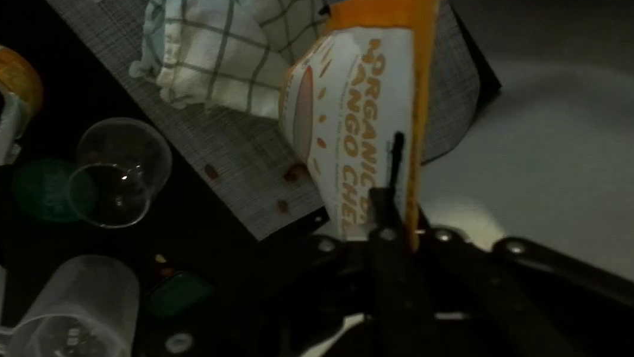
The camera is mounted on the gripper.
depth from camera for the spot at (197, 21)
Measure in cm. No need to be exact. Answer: Approx. 37cm
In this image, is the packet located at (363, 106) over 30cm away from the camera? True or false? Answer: False
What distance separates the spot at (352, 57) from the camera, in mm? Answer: Approx. 180mm
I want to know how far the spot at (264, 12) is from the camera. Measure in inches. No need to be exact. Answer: Approx. 15in
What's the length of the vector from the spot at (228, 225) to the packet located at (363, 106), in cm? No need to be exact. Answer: Approx. 42cm
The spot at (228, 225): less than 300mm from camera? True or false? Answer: False
